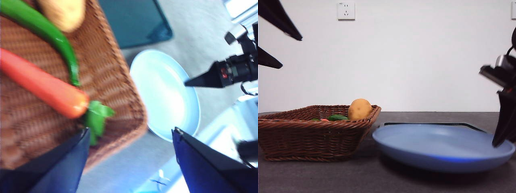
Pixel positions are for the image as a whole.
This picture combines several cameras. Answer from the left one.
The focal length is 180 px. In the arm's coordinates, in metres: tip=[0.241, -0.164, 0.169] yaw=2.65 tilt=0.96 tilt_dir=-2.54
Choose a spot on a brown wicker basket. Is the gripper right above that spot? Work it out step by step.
Brown wicker basket: at (120, 92)
Where the gripper would land: (69, 159)
Offset right in the image ~ 0.055 m
Offset up in the image ~ 0.101 m
Image right, in the arm's axes = (cos(yaw), sin(yaw)) = (cos(2.65), sin(2.65)) = (-0.882, 0.472)
Image up, in the arm's axes = (-sin(yaw), cos(yaw)) = (-0.472, -0.882)
Move = offset right * image right + offset up * image up = 0.055 * (-0.882, 0.472) + 0.101 * (-0.472, -0.882) = (-0.096, -0.063) m
Target = tip + move = (0.241, -0.164) + (-0.096, -0.063) = (0.145, -0.227) m
Length of the move = sqrt((-0.096)**2 + (-0.063)**2) = 0.115 m
Lined up (within 0.02 m)? 0.115 >= 0.02, so no
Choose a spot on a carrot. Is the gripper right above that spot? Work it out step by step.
Carrot: at (40, 86)
Where the gripper would land: (69, 159)
Offset right in the image ~ -0.058 m
Offset up in the image ~ 0.079 m
Image right, in the arm's axes = (cos(yaw), sin(yaw)) = (cos(2.65), sin(2.65)) = (-0.882, 0.472)
Image up, in the arm's axes = (-sin(yaw), cos(yaw)) = (-0.472, -0.882)
Move = offset right * image right + offset up * image up = -0.058 * (-0.882, 0.472) + 0.079 * (-0.472, -0.882) = (0.014, -0.097) m
Target = tip + move = (0.241, -0.164) + (0.014, -0.097) = (0.255, -0.261) m
Length of the move = sqrt(0.014**2 + (-0.097)**2) = 0.098 m
Lined up (within 0.02 m)? 0.098 >= 0.02, so no
